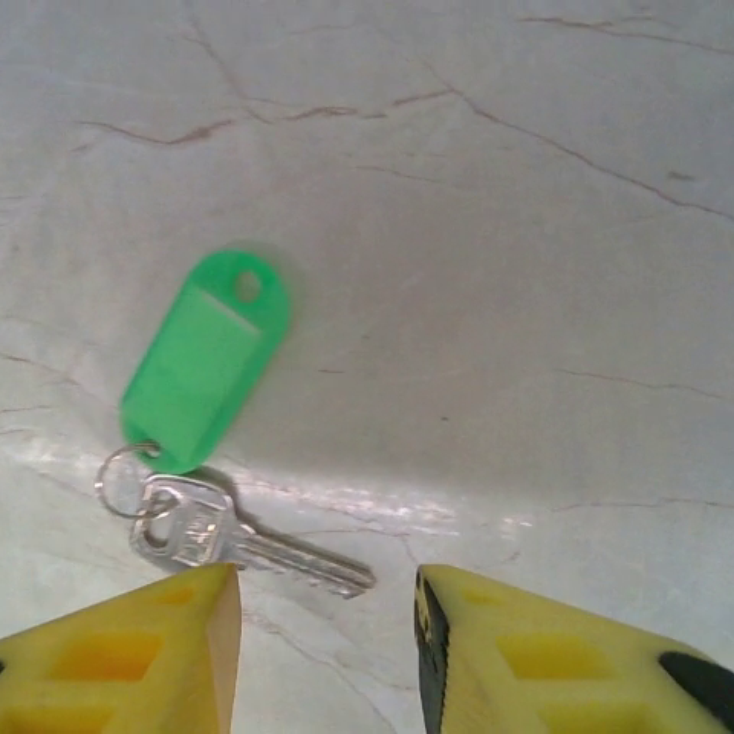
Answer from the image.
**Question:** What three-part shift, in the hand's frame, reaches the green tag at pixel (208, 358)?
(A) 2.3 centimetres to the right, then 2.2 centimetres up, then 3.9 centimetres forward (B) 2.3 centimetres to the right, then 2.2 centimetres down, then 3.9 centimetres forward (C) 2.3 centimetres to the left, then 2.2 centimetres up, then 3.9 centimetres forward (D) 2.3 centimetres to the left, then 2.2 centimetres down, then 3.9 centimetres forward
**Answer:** C

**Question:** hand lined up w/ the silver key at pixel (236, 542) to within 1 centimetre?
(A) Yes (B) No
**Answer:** B

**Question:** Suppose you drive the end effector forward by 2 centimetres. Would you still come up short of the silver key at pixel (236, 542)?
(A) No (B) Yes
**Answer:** B

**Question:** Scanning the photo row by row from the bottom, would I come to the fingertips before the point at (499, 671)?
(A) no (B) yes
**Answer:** A

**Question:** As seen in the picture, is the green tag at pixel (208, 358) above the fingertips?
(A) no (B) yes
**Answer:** B

